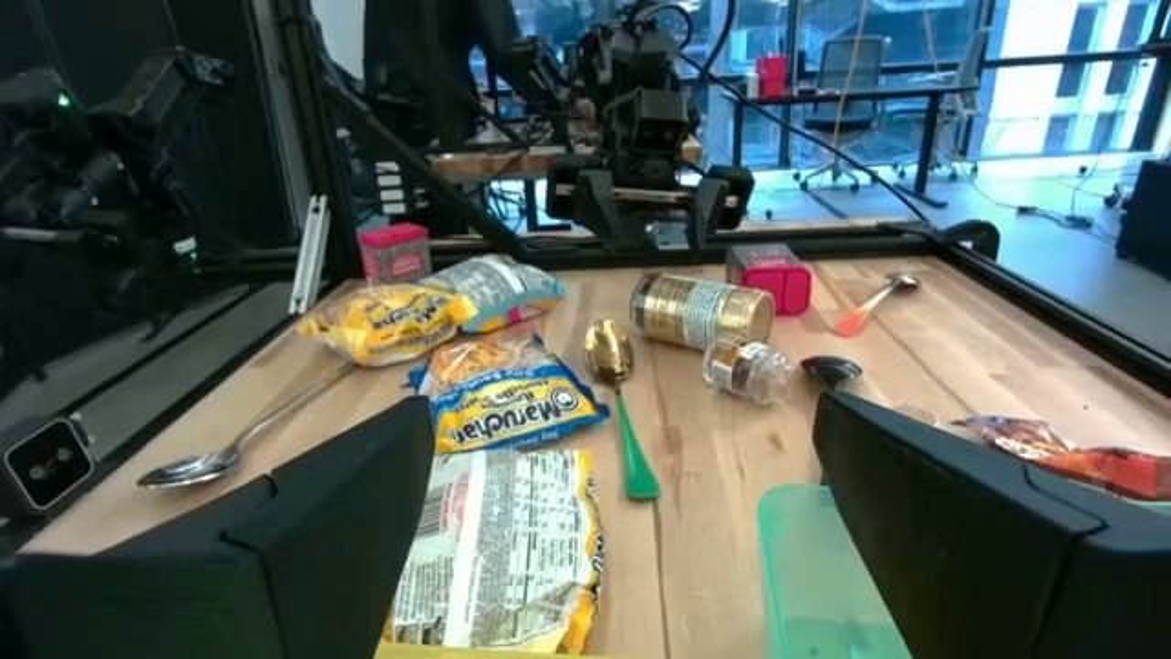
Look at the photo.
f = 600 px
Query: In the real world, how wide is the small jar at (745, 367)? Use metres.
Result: around 0.039 metres
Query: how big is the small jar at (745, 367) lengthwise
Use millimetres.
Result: around 63 millimetres
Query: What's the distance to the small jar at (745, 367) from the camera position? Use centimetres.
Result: around 42.2 centimetres
